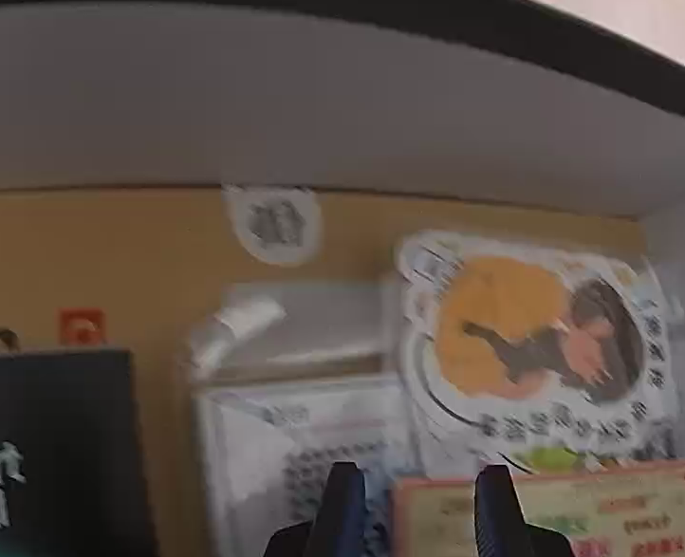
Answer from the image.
depth to the tan carton located at column 39, row 267: 13 cm.
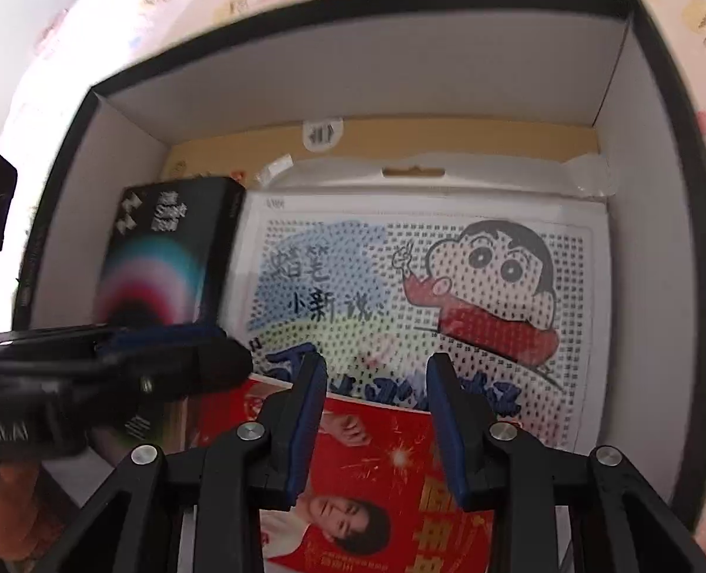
depth to pixel column 488, row 256: 13 cm.
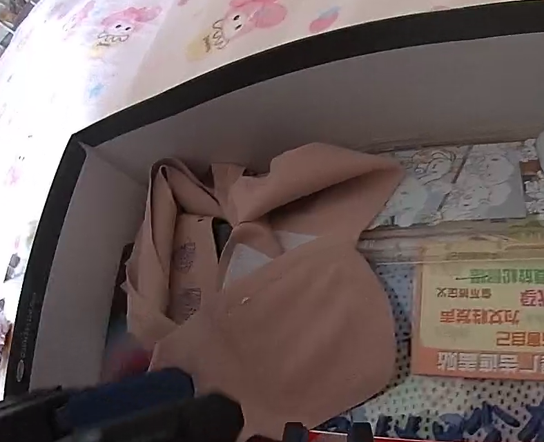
depth to the beige garment located at column 303, row 322: 16 cm.
